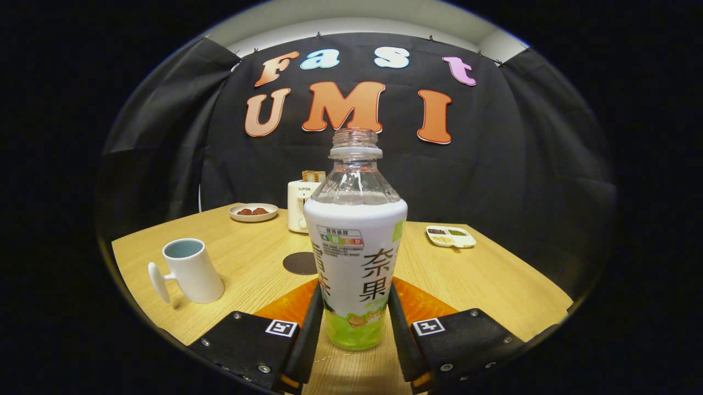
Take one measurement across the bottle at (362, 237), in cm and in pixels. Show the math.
Actual span ≈ 4.9 cm
Edge pixels: (312, 248), (402, 229)
Apparent span = √((402 - 312)² + (248 - 229)²) = 92 px
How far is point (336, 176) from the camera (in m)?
0.09
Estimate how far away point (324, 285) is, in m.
0.10
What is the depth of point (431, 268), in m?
0.32
